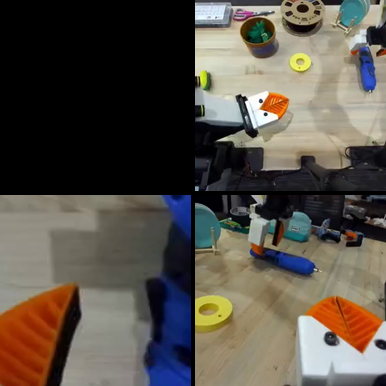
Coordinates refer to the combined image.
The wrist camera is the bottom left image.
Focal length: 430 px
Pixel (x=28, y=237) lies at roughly 9.8 inches from the camera.
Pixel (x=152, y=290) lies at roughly 8.7 inches from the camera.
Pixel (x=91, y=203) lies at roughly 9.2 inches from the camera.
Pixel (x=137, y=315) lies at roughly 10.2 inches from the camera.
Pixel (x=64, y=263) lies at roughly 10.0 inches from the camera.
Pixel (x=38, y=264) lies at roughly 10.1 inches from the camera.
